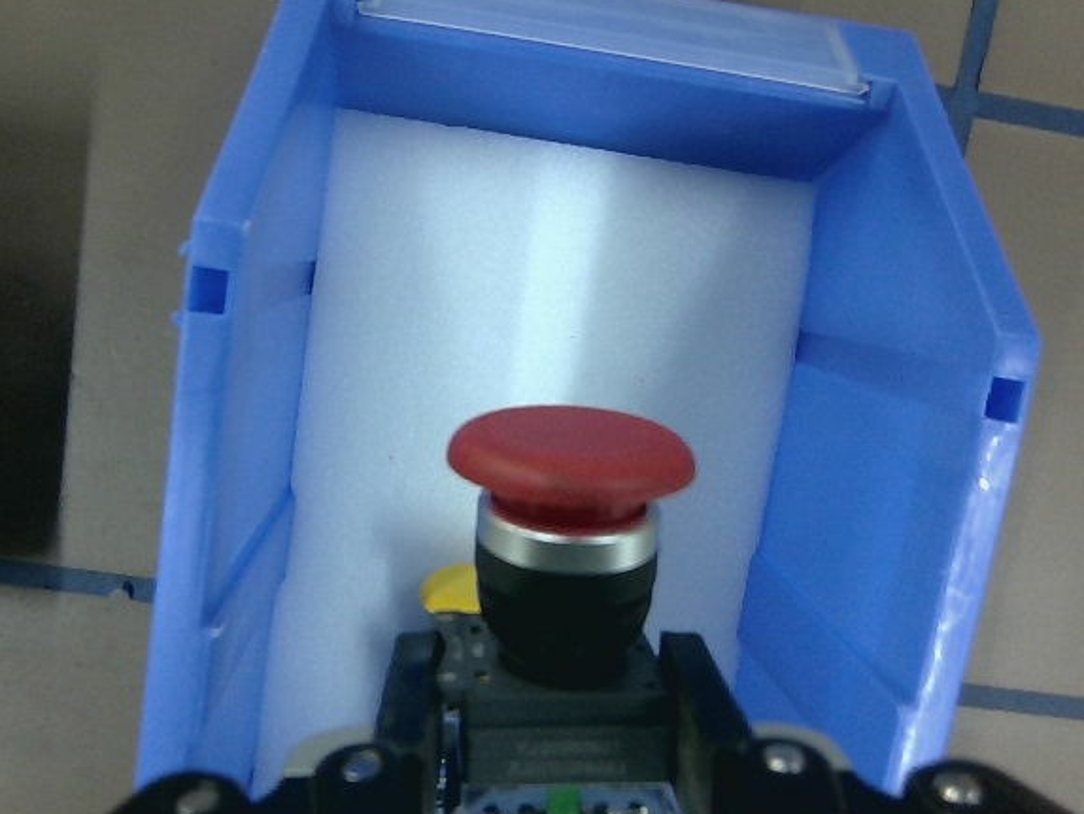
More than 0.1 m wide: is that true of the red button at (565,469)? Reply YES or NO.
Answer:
NO.
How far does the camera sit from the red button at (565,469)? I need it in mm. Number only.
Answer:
141
